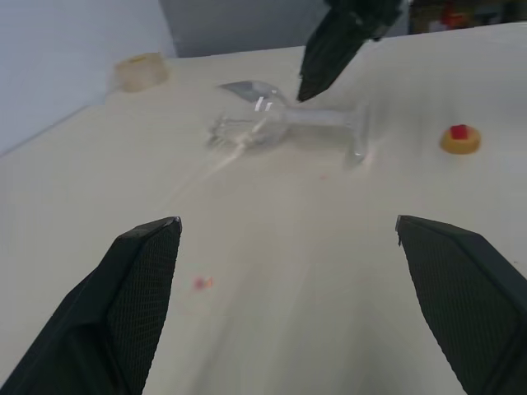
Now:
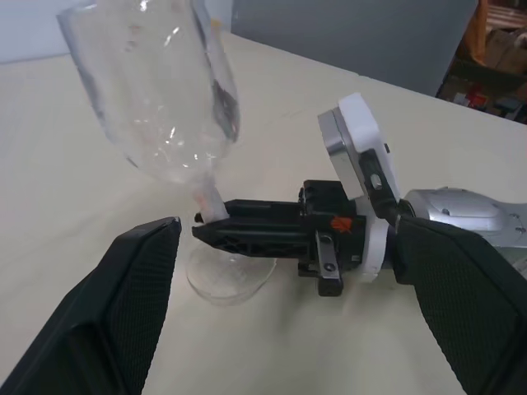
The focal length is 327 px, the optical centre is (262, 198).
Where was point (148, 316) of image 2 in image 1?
on the gripper
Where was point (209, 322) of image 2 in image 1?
[224, 359]
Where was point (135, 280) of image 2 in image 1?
on the gripper
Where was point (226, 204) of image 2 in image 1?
moved
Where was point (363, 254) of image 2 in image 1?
moved
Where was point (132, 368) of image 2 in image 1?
on the gripper
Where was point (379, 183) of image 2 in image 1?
moved
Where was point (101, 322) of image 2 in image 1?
on the gripper
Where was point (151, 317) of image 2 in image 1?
on the gripper
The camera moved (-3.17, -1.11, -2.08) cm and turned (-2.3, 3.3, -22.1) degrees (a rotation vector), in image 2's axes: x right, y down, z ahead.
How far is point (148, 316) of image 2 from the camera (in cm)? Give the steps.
Match in image 1: it moves with the camera, so can't triangulate
Depth ≈ 7.5 cm
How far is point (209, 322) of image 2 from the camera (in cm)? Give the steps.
Match in image 1: (224, 359)
Lens distortion: small
Corrected for the turn = (224, 359) rotated by (2.3, -3.3, 22.1) degrees = (151, 316)
Disparity in x = 151 - 209 = -58 px
Pixels from centre = 151 - 262 = -111 px
Depth = (focal length · move right - pixels from centre · move ahead) / disparity = (327 · (-3.17) - (-111) · (-2.08)) / (-58) = (-1036.59 - 230.88) / (-58) = -1267.47 / (-58) = 21.9 cm
